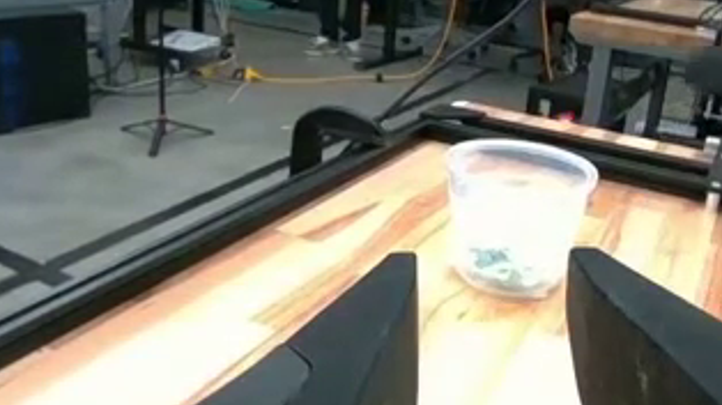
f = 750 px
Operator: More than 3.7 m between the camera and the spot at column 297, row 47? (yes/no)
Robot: yes
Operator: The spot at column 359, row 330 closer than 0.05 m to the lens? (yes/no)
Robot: no
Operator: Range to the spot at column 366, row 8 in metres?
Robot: 4.64
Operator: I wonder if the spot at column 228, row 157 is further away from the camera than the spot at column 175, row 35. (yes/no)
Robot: no
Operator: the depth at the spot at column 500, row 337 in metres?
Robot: 0.46
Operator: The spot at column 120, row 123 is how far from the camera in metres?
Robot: 3.41
